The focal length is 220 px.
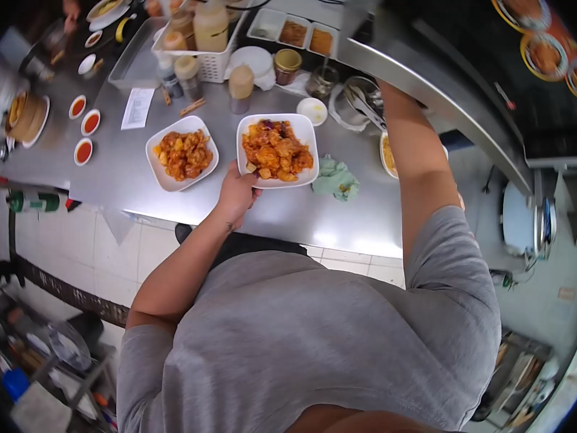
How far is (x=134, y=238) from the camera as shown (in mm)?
1166

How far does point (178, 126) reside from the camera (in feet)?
1.392

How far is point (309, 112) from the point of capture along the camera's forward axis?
507 millimetres

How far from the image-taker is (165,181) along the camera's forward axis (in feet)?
1.349

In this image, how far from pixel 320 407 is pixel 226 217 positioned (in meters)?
0.279

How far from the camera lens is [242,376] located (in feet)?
0.470

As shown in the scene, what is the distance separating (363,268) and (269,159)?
1.432 metres

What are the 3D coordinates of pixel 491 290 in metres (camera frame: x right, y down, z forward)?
(0.197, 0.069, 0.136)

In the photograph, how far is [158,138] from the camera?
41.8cm

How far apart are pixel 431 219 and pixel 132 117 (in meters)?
0.654

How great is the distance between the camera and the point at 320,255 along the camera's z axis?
1.423 m

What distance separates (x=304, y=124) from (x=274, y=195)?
1.166 ft

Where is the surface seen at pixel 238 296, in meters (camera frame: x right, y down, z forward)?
(-0.052, 0.083, 0.218)

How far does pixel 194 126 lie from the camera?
0.435 m

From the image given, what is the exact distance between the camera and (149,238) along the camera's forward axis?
1198mm

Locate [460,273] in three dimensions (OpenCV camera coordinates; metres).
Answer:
(0.165, 0.053, 0.160)
